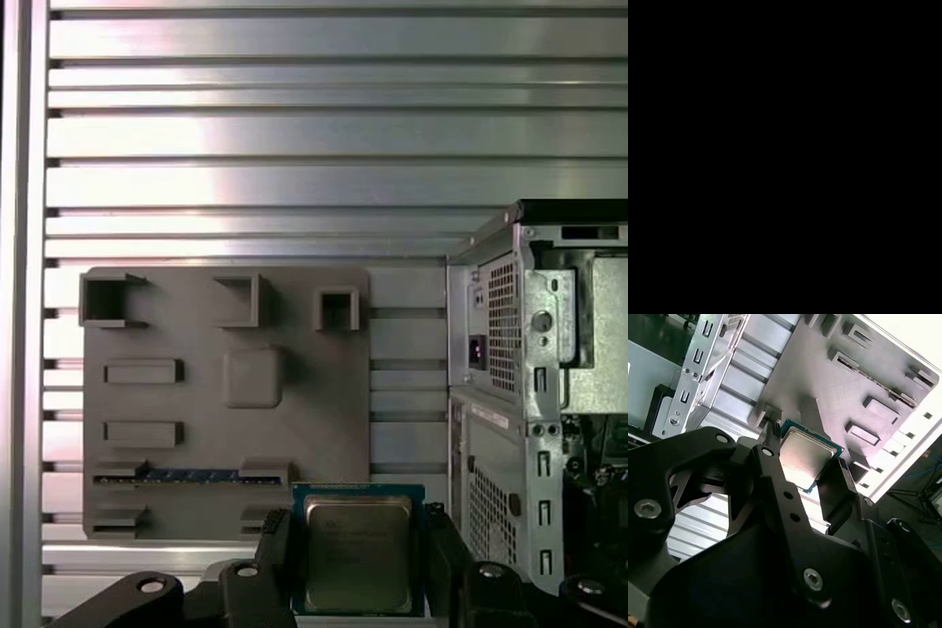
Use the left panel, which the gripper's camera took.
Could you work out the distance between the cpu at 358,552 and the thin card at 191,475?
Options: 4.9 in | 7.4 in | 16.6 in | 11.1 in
11.1 in
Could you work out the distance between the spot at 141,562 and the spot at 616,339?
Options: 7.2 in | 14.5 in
14.5 in
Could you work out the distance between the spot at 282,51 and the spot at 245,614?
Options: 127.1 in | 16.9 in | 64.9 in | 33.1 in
16.9 in
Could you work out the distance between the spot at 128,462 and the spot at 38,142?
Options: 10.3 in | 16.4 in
10.3 in
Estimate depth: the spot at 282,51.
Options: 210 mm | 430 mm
430 mm
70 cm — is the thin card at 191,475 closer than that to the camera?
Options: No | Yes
Yes
